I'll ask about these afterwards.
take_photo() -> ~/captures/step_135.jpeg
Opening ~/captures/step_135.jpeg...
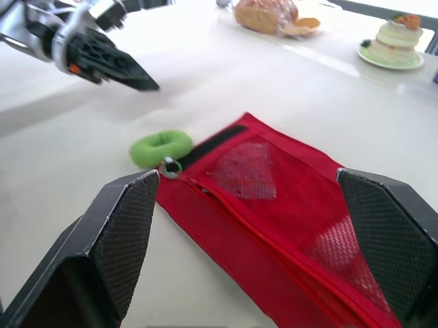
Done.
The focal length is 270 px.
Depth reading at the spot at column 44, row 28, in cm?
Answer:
The spot at column 44, row 28 sits about 33.8 centimeters away.
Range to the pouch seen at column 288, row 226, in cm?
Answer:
Somewhere near 24.5 centimeters.
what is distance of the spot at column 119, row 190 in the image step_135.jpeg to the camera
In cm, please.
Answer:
7.4 centimeters or so.
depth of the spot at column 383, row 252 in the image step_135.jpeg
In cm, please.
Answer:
7.3 centimeters or so.
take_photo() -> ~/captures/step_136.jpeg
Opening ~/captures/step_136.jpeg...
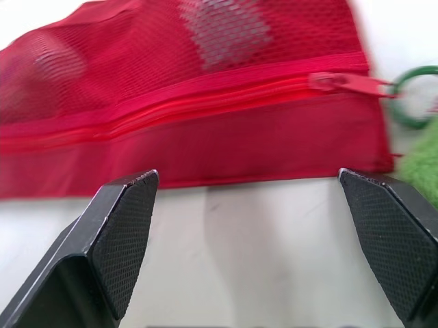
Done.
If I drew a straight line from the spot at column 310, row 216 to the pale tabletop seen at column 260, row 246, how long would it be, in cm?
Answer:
Just about 2.2 centimeters.
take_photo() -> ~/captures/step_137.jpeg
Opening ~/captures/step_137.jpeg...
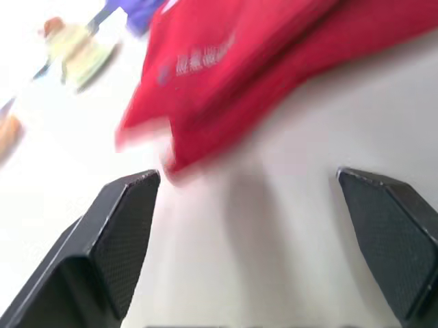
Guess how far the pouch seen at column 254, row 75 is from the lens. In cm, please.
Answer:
Roughly 12.0 centimeters.
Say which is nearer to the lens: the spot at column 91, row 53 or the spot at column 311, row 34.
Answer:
The spot at column 311, row 34, by the look of it.
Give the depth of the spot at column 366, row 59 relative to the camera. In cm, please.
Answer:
Close to 11.2 centimeters.
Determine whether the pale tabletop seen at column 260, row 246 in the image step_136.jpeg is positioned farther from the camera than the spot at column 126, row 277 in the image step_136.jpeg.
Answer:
Yes.
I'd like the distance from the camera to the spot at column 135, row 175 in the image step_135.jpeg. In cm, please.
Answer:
9.2 centimeters, roughly.
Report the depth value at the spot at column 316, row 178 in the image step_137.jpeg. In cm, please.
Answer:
The depth is 10.6 centimeters.
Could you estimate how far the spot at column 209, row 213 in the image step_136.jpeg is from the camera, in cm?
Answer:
That's 11.3 centimeters.
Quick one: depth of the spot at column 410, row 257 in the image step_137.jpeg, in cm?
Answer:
It's 6.2 centimeters away.
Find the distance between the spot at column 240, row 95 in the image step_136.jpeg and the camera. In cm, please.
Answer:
Roughly 10.2 centimeters from the viewpoint.
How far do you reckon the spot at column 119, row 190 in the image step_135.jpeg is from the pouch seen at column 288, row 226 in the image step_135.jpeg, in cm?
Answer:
About 20.0 centimeters, straight-line.
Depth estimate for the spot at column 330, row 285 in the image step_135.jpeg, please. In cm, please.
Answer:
I'd say 20.4 centimeters.
